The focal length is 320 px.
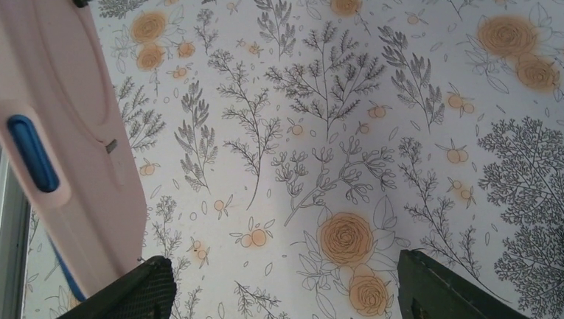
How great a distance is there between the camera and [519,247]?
0.21m

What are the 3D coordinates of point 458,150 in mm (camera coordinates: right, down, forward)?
(136, -7, 242)

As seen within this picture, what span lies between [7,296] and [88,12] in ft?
0.88

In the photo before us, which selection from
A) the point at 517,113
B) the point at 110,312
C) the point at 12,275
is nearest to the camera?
the point at 110,312

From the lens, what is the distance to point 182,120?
0.29 m

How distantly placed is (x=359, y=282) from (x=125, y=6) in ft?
1.20

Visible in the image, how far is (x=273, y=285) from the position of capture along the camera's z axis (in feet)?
0.76

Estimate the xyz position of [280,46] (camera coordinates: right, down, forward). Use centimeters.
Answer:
(-0.1, -10.6, 29.9)

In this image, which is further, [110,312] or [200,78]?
[200,78]

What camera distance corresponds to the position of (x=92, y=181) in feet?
0.29

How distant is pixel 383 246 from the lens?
8.97 inches

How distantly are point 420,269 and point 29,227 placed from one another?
328mm

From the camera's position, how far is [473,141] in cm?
24.3

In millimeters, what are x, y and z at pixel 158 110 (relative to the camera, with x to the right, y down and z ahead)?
(-116, -46, 296)

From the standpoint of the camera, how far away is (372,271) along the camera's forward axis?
0.732ft

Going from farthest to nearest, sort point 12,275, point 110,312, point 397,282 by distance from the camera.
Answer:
1. point 12,275
2. point 397,282
3. point 110,312

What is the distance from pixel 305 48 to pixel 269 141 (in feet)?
0.32

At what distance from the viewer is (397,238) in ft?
0.75

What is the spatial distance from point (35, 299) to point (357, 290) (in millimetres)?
257

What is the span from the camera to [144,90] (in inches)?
12.04

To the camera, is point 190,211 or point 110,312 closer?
point 110,312

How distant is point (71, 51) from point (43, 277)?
0.812ft

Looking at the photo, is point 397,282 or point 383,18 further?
point 383,18
